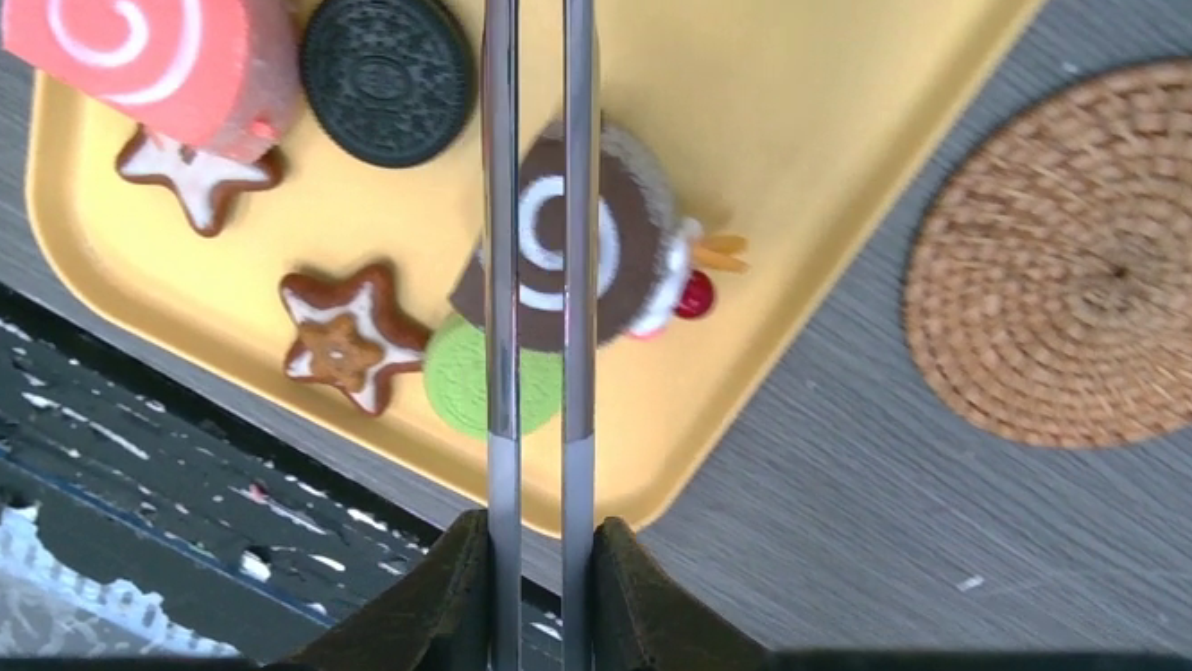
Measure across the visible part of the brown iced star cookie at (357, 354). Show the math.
True size ~ 4.3 cm
Opposite edges: (352, 277), (361, 409)
Size in pixels = sqrt((361 - 352)**2 + (409 - 277)**2) = 132 px
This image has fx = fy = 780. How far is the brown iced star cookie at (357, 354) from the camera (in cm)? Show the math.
Depth = focal length * true size / size in pixels = 780 * 4.3 / 132 = 25.4 cm
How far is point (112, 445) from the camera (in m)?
0.296
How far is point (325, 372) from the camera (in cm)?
24.1
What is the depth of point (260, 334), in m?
0.257
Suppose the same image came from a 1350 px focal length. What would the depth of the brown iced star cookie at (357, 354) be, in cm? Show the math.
Depth = focal length * true size / size in pixels = 1350 * 4.3 / 132 = 44.0 cm
